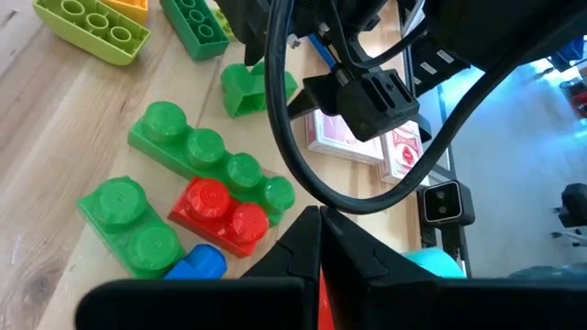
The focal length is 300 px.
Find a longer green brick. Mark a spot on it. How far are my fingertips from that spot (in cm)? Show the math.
Where the fingertips would meet: at (322, 219), depth: about 11.0 cm
Longer green brick: at (186, 148), depth: about 20.6 cm
Ahead = object depth - fingertip depth = 20.6 - 11.0 = 9.6 cm
Right of the fingertips: about -8.5 cm
Down from the fingertips: about -3.3 cm
Total distance = sqrt(ahead^2 + right^2 + down^2) = sqrt(9.6^2 + (-8.5)^2 + (-3.3)^2) = 13.2 cm
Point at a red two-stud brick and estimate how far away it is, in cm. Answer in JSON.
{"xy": [227, 221], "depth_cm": 20.2}
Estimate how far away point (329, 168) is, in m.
0.31
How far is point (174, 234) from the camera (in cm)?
17.6
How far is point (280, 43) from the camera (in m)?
0.09
